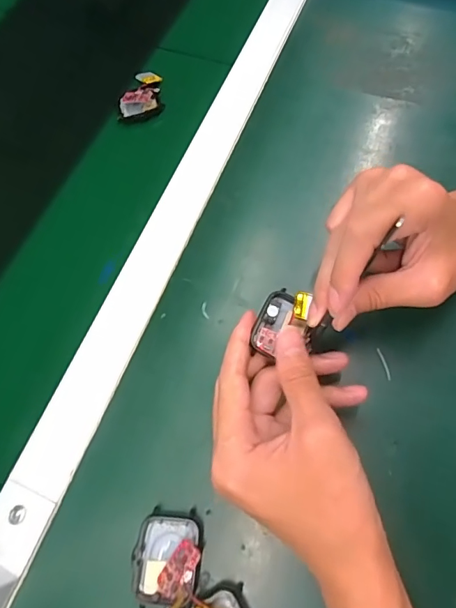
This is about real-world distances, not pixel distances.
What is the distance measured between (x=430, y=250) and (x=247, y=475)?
0.523 ft

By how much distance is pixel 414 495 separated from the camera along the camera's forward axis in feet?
0.99

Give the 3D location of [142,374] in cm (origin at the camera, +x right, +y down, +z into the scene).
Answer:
(-5.9, 4.4, 34.5)

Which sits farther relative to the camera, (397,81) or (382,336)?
(397,81)

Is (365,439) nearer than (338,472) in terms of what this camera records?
No

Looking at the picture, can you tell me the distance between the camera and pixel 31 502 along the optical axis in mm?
335

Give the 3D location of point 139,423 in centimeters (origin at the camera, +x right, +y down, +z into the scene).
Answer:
(-5.9, 7.5, 33.8)

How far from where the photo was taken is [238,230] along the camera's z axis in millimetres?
367

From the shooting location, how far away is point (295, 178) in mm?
377

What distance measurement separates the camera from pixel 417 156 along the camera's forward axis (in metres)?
0.37

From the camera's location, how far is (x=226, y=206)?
372 millimetres

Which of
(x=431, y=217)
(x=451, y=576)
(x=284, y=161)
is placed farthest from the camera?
(x=284, y=161)

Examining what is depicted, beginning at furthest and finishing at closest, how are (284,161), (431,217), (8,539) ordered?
(284,161) > (8,539) > (431,217)

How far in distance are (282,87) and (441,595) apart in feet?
1.34

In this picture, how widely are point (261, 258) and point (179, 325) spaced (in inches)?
3.32

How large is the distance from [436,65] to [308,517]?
1.373 feet

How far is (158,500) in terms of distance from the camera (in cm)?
32.7

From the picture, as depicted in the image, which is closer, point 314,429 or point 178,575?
point 314,429

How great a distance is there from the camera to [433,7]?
1.379 feet

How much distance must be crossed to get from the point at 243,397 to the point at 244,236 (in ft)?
0.47

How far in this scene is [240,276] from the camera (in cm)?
36.2

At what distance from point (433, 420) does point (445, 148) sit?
235 mm

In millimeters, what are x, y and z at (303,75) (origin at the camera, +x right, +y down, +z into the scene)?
(80, -240, 410)
